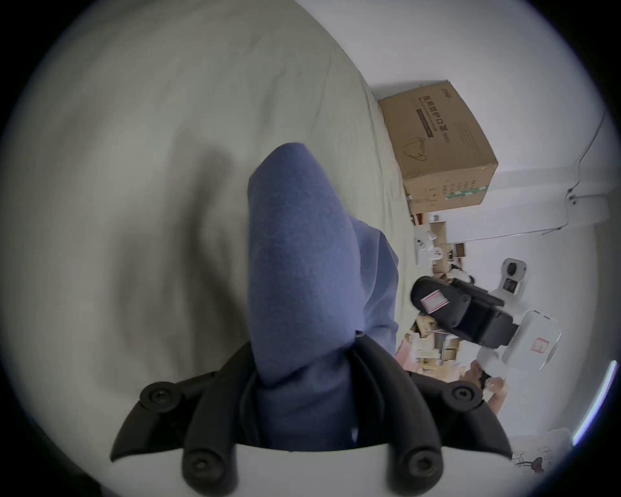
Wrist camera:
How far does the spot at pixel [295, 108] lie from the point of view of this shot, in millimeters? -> about 155 millimeters
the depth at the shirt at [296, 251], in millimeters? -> about 67 millimeters
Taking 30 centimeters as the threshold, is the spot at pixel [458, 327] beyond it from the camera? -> no
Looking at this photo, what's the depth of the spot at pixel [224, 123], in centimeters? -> about 9.3 centimeters
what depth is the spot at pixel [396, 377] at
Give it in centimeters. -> about 5.4 centimeters
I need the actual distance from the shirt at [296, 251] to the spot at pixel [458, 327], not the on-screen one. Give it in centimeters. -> about 17.0 centimeters
